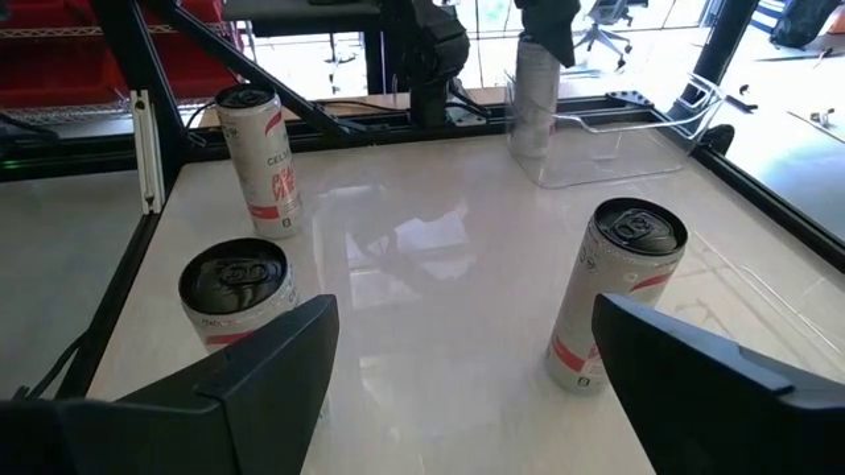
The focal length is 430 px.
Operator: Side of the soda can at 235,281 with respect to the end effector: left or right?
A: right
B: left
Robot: B
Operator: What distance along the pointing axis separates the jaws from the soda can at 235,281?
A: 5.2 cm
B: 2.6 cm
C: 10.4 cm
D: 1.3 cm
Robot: C
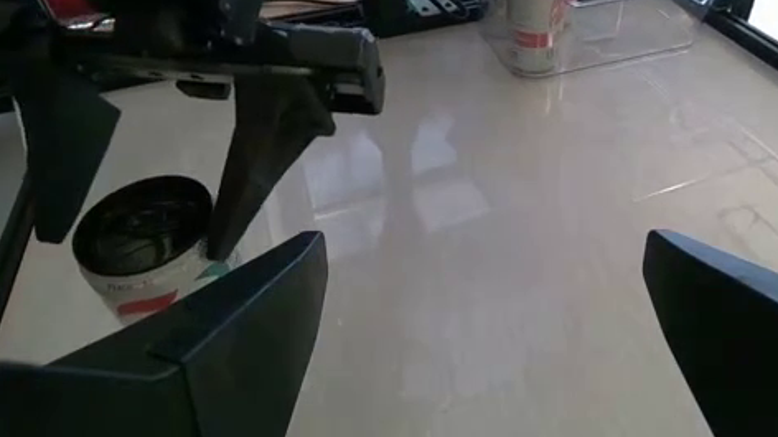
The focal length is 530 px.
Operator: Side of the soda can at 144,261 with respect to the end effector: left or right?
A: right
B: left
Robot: B
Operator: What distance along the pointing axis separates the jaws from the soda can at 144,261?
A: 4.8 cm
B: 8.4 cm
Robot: B
